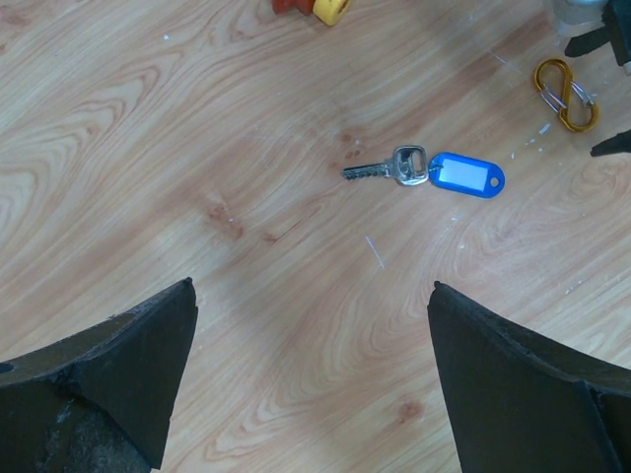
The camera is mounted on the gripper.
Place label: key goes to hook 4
Along the viewing direction, how far away is the spot at 462,176? -> About 10.4 inches
Compute the depth of the spot at pixel 331,130 in camera coordinates. -> About 10.5 inches
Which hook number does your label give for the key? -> The label says the key goes to hook 4.
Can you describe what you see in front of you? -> I see a wooden surface with a key and its attached tag lying near the middle. An S-shaped clip is off to the right, and parts of other objects show at the top edge. My two dark gripper fingers reach in from the bottom corners.
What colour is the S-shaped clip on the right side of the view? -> Gold with silver gates
depth of the spot at pixel 471,267 -> About 10.6 inches
Can you measure the spot at 462,176 to the spot at pixel 365,439? -> About 7.0 inches
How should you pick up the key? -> Close the fingers gently across the flat head of the key and lift slowly so the attached tag comes along with it.
